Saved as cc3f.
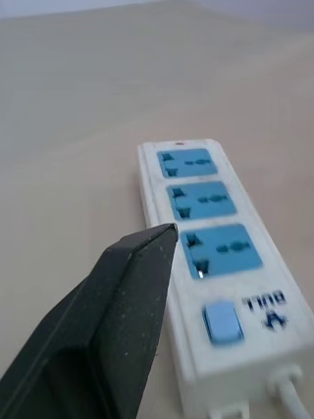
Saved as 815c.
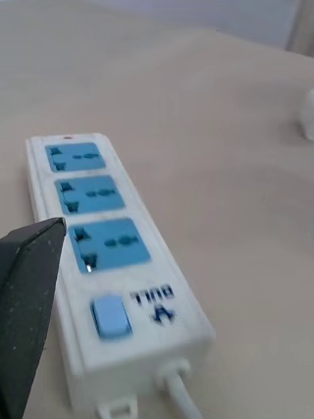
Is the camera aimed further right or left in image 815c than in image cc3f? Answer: right
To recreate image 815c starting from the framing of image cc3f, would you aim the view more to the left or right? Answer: right
